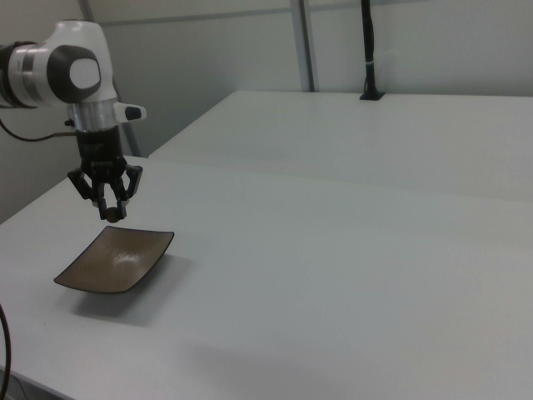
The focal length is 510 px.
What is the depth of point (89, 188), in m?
0.97
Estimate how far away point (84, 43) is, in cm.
82.2
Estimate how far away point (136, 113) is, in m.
0.93
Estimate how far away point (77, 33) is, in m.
0.82
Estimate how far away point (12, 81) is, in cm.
77.1
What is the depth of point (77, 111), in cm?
86.7
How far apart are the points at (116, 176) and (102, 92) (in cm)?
15.6
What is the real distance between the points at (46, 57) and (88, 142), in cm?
17.8
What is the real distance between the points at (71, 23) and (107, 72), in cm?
9.4
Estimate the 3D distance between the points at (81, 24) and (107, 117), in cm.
15.5
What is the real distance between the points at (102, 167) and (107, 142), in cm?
5.7
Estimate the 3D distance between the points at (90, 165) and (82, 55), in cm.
21.7
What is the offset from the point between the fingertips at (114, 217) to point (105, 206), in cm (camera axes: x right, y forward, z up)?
-1.7, -0.2, 2.3
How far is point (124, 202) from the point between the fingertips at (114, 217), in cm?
4.4
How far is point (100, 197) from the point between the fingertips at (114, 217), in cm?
5.0
